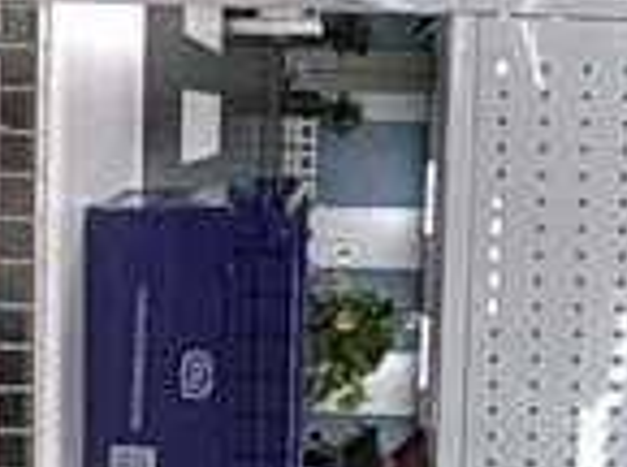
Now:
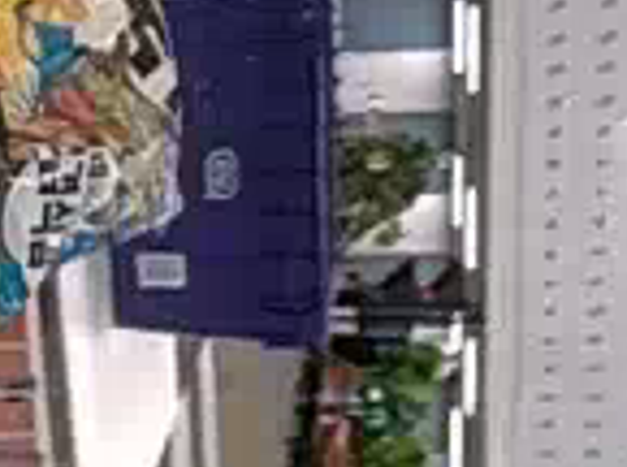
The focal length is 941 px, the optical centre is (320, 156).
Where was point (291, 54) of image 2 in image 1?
[268, 266]
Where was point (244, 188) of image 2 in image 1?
[216, 389]
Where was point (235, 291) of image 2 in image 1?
out of view
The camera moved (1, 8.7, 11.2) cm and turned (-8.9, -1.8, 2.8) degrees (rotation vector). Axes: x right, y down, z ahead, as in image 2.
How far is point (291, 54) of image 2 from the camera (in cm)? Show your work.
In image 1: (268, 266)
Lens distortion: small
Without the rotation = (268, 266) rotated by (8.9, 1.8, -2.8) degrees = (300, 121)
Parallax in y = 121 - 54 = 67 px
Pixels from centre = 121 - 156 = -35 px
Depth = (focal length * move down - pixels from centre * move ahead) / parallax = (941 * 8.7 - (-35) * 11.2) / 67 = (8186.7 - (-392)) / 67 = 8578.7 / 67 = 128.0 cm
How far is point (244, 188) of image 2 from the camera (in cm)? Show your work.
In image 1: (216, 389)
Lens distortion: small
Without the rotation = (216, 389) rotated by (8.9, 1.8, -2.8) degrees = (256, 242)
Parallax in y = 242 - 188 = 54 px
Pixels from centre = 242 - 156 = 86 px
Depth = (focal length * move down - pixels from centre * move ahead) / parallax = (941 * 8.7 - 86 * 11.2) / 54 = (8186.7 - 963.2) / 54 = 7223.5 / 54 = 133.8 cm
